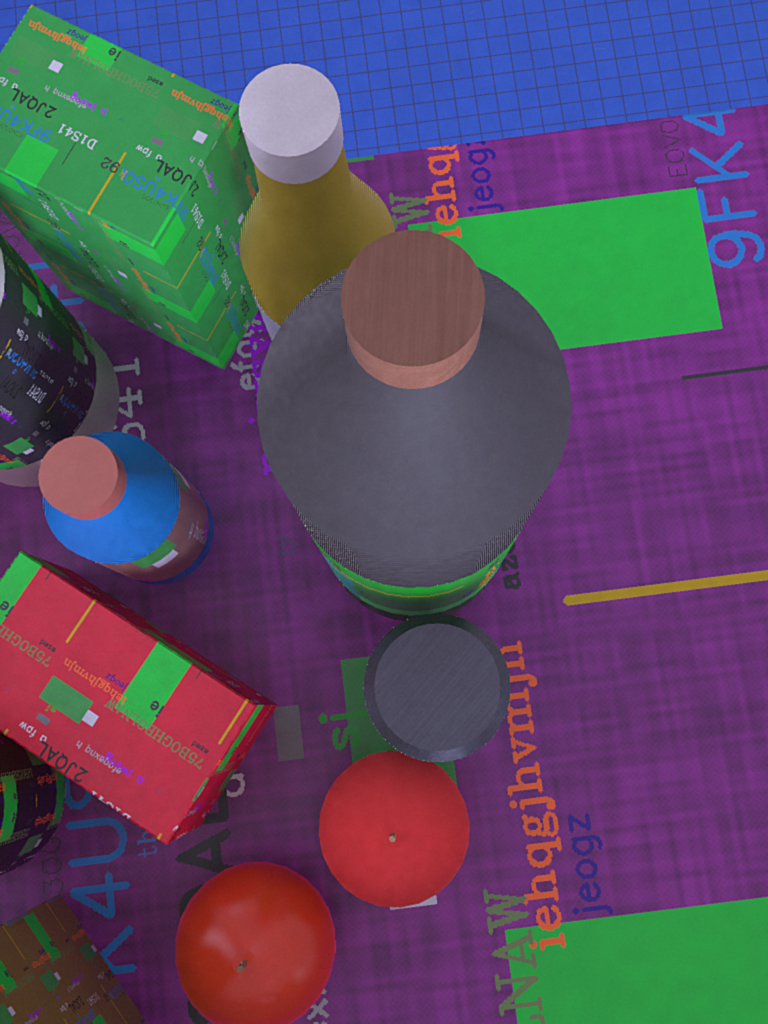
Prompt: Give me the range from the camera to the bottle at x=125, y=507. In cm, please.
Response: 42.1

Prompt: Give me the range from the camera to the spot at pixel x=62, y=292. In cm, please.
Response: 55.7

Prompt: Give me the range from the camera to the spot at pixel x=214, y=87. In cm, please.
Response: 137.4

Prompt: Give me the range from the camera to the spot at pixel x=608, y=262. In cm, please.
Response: 55.1

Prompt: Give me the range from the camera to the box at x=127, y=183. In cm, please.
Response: 40.3

